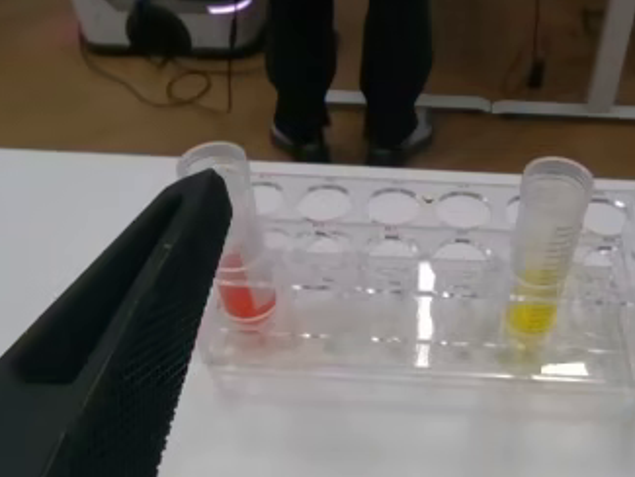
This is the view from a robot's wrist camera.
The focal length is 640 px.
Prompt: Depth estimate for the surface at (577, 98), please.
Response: 1.765m

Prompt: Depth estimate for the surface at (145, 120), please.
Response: 1.867m

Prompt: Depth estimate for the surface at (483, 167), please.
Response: 1.580m

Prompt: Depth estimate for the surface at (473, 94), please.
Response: 1.817m

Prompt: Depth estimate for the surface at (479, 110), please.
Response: 1.732m

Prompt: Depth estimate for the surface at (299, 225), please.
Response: 0.336m

